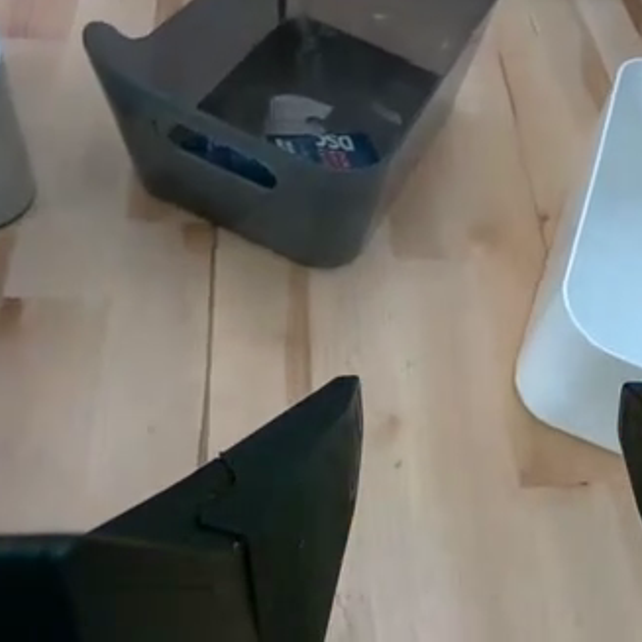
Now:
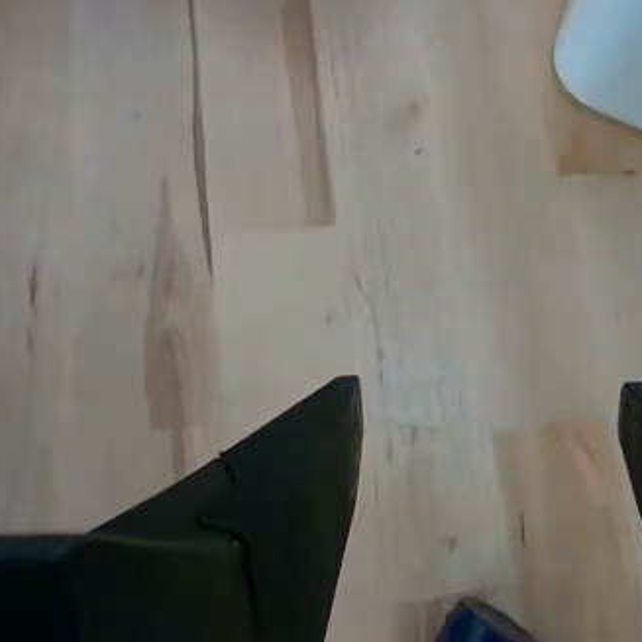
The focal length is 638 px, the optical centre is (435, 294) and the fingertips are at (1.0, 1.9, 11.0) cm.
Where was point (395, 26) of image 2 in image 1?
[381, 350]
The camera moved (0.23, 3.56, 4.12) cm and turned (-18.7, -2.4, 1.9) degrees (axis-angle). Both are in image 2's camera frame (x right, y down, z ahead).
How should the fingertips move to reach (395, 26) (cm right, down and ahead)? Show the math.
In image 1: (381, 350)
Lens distortion: small
Without the rotation = (381, 350) rotated by (18.7, 2.4, -1.9) degrees = (405, 140)
Shift in y = 140 - 26 = 114 px
Pixels from centre = 140 - 294 = -154 px
Depth = (focal length · move down - pixels from centre · move ahead) / shift = (638 · 3.56 - (-154) · 4.12) / 114 = (2271.28 - (-634.48)) / 114 = 2905.76 / 114 = 25.5 cm
Right of the camera = (x - centre x) · depth / focal length = (395 - 435) · 25.5 / 638 = -1.6 cm
Down from the camera = (y - centre y) · depth / focal length = (26 - 294) · 25.5 / 638 = -10.7 cm
From the fingertips = (right, down, depth) - fingertips = (-1.6, -10.7, 25.5) - (1.0, 1.9, 11.0) = (-2.6, -12.6, 14.5) cm
Between the fingers? no
